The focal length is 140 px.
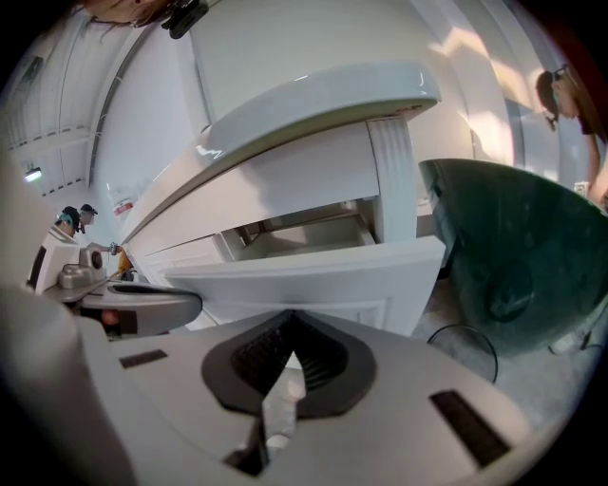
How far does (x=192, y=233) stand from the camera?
0.839ft

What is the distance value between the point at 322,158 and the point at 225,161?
0.391 feet

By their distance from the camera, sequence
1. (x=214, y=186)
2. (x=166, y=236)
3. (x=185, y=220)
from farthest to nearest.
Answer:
1. (x=166, y=236)
2. (x=185, y=220)
3. (x=214, y=186)

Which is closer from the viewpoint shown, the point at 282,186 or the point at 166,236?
the point at 282,186

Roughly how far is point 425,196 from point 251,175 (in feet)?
2.860

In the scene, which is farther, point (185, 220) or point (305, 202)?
point (185, 220)

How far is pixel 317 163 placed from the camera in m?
0.159

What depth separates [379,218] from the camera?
0.613 ft

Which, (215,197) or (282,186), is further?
(215,197)

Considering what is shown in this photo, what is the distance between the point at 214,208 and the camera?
0.707 feet

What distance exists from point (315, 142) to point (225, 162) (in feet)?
0.373

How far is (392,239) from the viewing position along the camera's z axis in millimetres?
182

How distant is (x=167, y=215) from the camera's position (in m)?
0.249

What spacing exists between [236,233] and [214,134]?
0.687 ft

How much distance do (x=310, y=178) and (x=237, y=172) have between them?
0.332 ft

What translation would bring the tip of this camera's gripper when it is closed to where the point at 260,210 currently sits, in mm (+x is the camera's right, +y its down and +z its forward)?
(-52, -102, 97)

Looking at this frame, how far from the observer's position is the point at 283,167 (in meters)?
0.168

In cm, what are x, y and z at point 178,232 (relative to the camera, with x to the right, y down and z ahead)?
(-27.6, -2.6, 26.5)

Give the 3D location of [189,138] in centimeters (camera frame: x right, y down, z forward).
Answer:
(-61.7, -58.5, 56.9)

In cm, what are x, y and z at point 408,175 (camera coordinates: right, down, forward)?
(12.9, -8.2, 14.0)

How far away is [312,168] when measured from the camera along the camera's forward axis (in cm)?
16.3

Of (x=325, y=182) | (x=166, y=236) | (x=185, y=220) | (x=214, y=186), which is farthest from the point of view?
(x=166, y=236)

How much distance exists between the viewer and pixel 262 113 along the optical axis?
110mm

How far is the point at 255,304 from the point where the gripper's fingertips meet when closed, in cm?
3.9

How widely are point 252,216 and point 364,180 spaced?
16.4cm

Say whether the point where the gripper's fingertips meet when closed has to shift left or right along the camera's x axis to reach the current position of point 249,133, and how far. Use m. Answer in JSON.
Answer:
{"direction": "left", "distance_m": 0.046}
